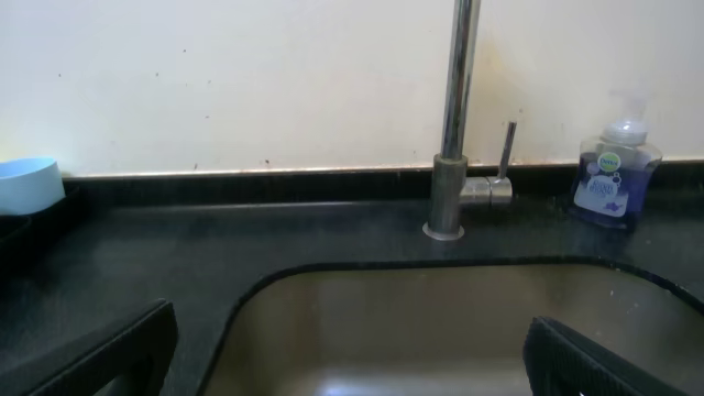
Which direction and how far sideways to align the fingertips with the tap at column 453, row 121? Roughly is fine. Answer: 8cm right to line up with the tap at column 453, row 121.
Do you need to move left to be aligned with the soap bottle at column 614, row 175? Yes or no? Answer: No.
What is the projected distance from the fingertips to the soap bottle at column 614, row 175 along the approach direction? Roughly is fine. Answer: That'd be 27cm.
